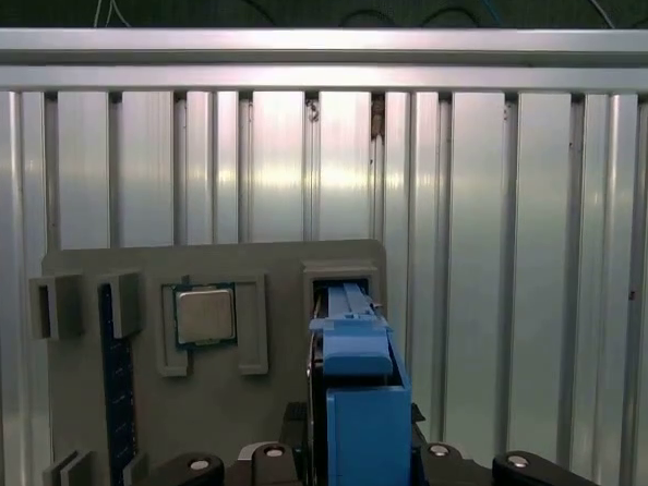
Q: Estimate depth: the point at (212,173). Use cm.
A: About 26.7 centimeters.
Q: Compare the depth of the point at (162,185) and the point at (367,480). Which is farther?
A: The point at (162,185).
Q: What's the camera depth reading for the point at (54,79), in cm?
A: About 26.3 centimeters.
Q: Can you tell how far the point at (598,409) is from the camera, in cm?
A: About 26.6 centimeters.
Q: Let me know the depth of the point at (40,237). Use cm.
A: About 26.7 centimeters.
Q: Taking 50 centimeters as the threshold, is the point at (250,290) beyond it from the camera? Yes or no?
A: No.
